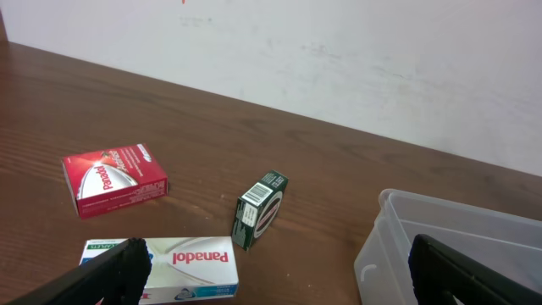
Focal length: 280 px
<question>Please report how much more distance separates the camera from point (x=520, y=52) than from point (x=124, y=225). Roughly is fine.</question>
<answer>It's 10 in deeper.</answer>
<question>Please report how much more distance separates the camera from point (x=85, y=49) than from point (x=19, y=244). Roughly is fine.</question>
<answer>It's 13 in deeper.</answer>
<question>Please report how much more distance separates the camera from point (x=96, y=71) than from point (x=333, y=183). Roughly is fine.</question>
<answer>It's 5 in deeper.</answer>
